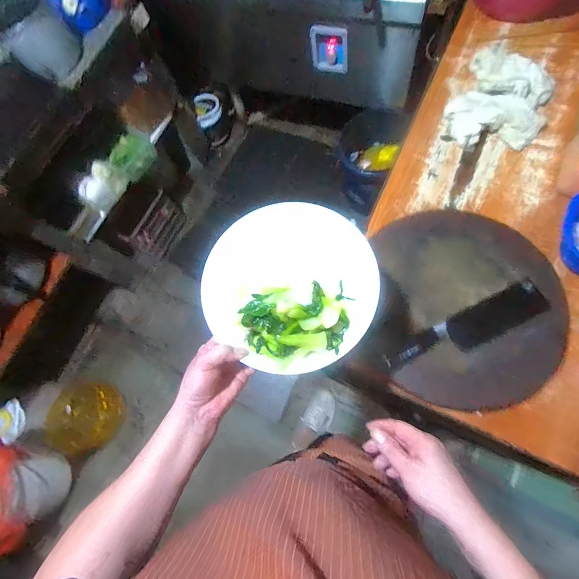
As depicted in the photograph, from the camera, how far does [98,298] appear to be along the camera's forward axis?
5.250 feet

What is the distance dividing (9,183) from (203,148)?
1.04m

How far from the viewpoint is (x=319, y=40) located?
114.9 centimetres

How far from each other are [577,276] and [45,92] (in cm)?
153.3

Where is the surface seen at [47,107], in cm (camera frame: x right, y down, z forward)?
(-81.2, -61.1, 103.6)

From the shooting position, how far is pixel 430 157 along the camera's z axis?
0.71 m

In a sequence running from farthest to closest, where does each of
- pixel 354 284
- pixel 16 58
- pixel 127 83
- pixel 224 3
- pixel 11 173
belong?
pixel 224 3 → pixel 127 83 → pixel 11 173 → pixel 16 58 → pixel 354 284

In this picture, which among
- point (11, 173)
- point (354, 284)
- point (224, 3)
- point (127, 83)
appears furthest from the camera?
point (224, 3)

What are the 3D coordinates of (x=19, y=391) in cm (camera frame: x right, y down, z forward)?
(-114.9, 43.4, 131.3)

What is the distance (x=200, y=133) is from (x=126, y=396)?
58.14 inches

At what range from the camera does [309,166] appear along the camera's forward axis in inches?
70.88

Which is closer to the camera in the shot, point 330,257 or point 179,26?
point 330,257

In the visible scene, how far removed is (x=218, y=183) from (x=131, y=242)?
2.127ft

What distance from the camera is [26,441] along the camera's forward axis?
1.30m

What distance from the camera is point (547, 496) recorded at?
1145 millimetres

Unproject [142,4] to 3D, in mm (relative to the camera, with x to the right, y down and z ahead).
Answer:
(-540, -1045, 1134)

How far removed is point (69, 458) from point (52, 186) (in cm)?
117.1

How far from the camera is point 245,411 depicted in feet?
4.45

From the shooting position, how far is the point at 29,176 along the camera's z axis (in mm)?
1081

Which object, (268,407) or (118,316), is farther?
(118,316)

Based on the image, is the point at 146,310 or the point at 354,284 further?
the point at 146,310

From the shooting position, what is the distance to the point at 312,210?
0.46 meters

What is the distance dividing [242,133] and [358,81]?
77.4 cm
